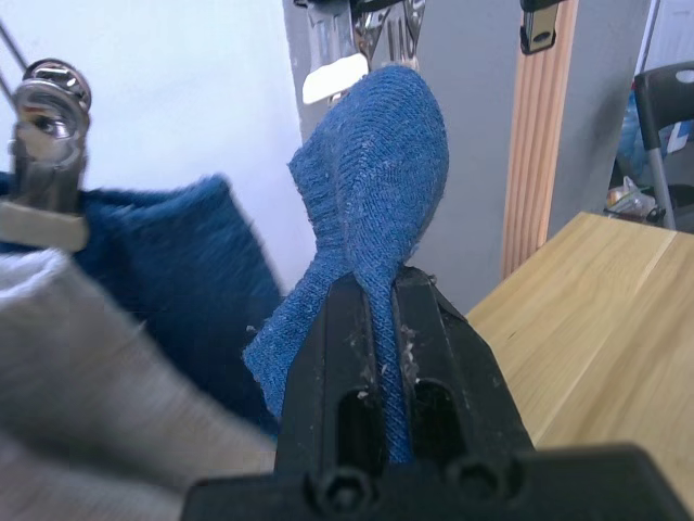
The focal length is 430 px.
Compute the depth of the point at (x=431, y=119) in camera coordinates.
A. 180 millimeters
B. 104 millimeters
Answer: B.
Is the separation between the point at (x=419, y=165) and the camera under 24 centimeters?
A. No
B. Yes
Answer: B.
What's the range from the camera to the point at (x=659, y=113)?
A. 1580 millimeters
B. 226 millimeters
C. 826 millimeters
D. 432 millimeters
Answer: C.
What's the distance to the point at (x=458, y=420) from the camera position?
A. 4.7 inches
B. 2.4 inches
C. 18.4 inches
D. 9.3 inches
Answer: B.
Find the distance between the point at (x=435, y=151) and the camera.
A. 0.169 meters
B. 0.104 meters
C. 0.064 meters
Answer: B.
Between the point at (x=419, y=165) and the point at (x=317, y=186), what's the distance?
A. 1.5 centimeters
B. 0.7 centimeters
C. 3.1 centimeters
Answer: C.
